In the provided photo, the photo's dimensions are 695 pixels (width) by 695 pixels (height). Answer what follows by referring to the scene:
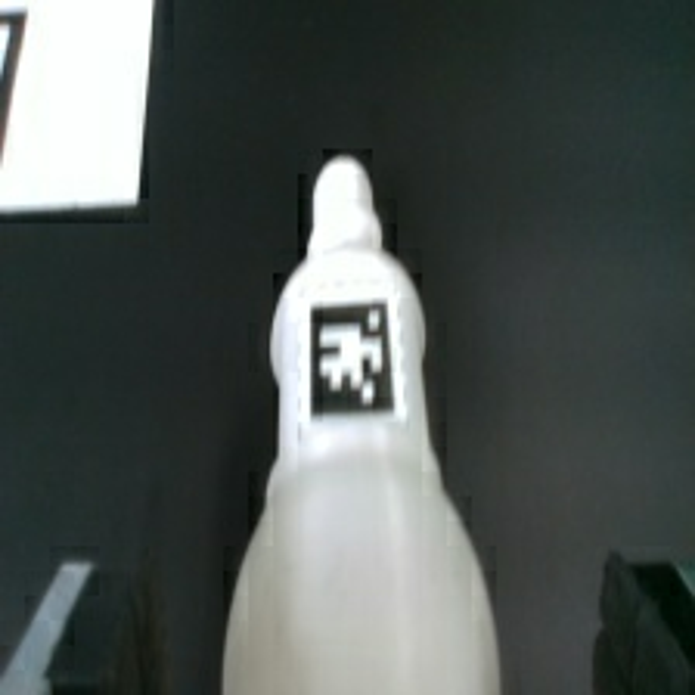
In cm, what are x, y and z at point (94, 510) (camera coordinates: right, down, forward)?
(-7.7, 2.8, 14.8)

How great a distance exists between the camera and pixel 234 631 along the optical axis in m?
0.099

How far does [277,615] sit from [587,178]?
16.4 cm

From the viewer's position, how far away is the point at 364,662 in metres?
0.084

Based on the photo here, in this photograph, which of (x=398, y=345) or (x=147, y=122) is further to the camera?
(x=147, y=122)

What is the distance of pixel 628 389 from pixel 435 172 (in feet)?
0.266

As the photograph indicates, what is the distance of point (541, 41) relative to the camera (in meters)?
0.216

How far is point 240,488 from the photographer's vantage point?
15.2 centimetres

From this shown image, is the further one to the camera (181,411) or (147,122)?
(147,122)

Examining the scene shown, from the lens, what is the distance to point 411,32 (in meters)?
0.213

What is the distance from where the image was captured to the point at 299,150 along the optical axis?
191 mm

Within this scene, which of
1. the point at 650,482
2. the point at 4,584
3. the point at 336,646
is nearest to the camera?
the point at 336,646

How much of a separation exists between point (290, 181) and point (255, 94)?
0.094ft

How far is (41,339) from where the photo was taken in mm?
162

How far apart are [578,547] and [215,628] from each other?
0.363 feet

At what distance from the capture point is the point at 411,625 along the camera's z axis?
87mm

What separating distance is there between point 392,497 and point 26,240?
14.8 cm

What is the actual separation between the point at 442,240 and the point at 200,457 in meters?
0.096

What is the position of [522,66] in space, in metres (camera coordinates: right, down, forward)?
(0.073, -0.066, 0.211)

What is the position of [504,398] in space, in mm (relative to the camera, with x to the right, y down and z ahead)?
(51, 11, 166)

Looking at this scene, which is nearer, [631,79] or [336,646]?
[336,646]

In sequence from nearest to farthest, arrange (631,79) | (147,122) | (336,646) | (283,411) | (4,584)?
1. (336,646)
2. (283,411)
3. (4,584)
4. (147,122)
5. (631,79)

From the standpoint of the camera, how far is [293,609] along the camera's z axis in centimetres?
8.9
